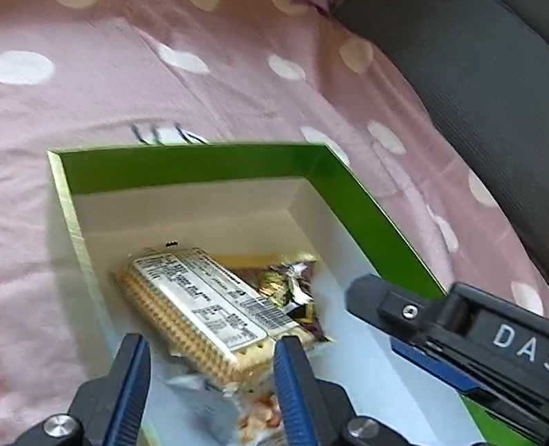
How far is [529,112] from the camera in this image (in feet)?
2.094

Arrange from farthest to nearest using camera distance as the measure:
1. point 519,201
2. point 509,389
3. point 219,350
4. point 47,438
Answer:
point 519,201, point 219,350, point 509,389, point 47,438

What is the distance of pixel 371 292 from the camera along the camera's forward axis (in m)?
0.174

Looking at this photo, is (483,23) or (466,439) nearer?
(466,439)

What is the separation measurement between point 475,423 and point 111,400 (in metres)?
0.250

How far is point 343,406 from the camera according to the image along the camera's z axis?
0.088 metres

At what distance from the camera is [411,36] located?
2.343 feet

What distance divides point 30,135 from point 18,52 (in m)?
0.149

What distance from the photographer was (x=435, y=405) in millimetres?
263

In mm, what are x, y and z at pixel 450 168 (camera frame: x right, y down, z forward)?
(285, -89, 634)

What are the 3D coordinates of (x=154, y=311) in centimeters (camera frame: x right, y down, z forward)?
(-6.0, 4.5, 20.4)

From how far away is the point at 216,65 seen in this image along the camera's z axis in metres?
0.510

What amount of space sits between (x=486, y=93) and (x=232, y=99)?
48.0 cm

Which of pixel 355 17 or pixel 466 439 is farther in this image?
pixel 355 17

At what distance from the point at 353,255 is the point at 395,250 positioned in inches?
1.53

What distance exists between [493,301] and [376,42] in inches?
28.88

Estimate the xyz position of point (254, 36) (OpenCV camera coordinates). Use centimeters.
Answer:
(-2.4, -29.9, 63.1)

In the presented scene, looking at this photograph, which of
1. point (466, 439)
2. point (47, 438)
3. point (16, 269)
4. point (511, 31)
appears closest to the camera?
point (47, 438)

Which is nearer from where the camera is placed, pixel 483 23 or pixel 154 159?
pixel 154 159

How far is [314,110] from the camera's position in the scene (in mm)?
558

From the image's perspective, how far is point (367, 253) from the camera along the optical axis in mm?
301

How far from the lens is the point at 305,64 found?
64.0 cm

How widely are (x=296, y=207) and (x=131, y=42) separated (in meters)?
0.297
